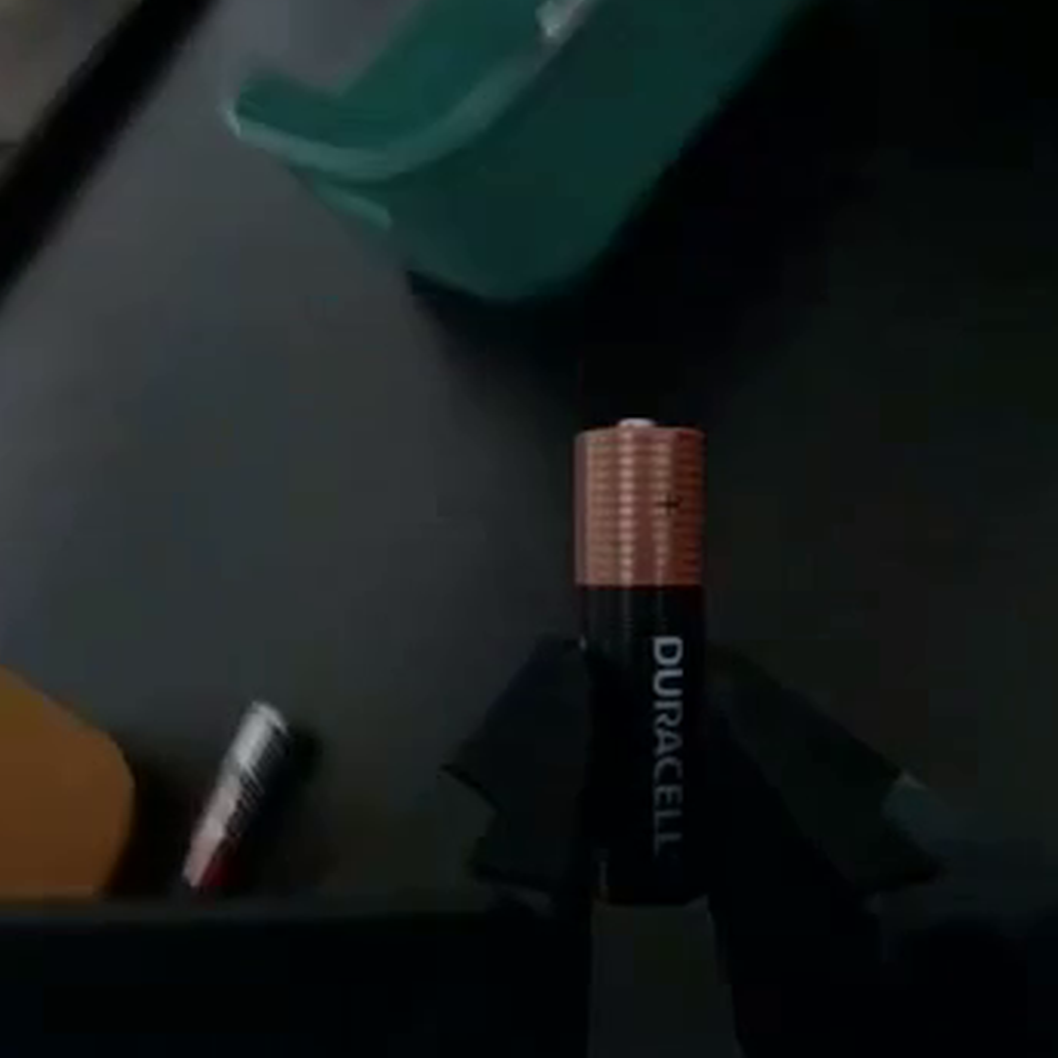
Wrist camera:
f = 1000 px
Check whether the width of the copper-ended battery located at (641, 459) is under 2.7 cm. Yep
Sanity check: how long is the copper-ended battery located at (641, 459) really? 4.6 cm
